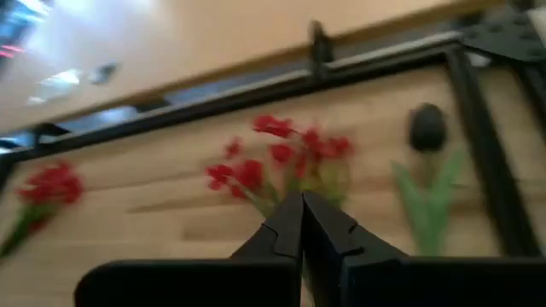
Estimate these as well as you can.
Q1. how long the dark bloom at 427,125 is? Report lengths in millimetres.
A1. 53 millimetres

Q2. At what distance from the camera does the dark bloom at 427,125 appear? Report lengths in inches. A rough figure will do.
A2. 11 inches

